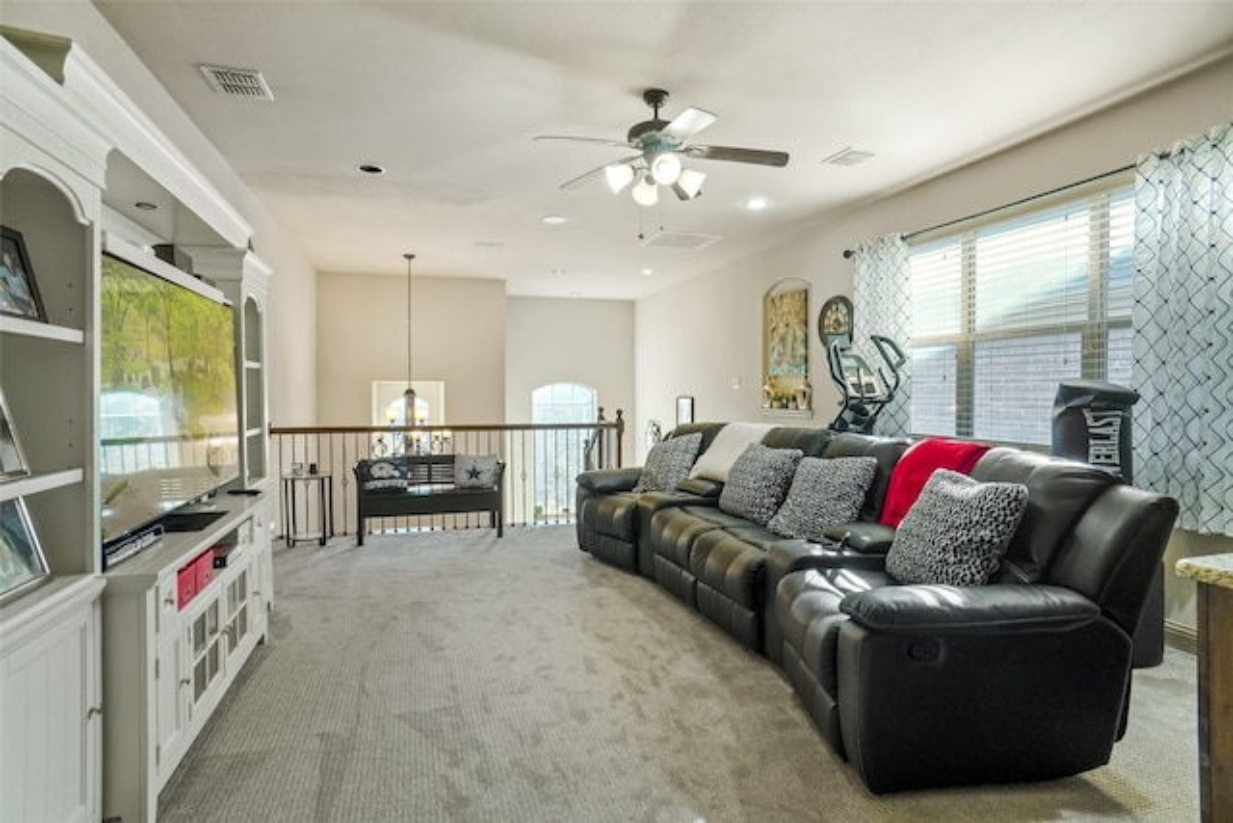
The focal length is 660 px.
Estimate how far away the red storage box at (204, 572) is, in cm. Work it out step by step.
Endpoints: (214, 549), (195, 595)
Real size ≈ 17.1 cm
Apparent size = sqrt((214 - 195)^2 + (595 - 549)^2) = 50 px
Depth = focal length * real size / apparent size = 660 * 17.1 / 50 = 225.7 cm
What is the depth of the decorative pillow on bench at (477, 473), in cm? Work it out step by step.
Endpoints: (454, 471), (499, 471)
Real size ≈ 38.4 cm
Apparent size = 499 - 454 = 45 px
Depth = focal length * real size / apparent size = 660 * 38.4 / 45 = 563.2 cm
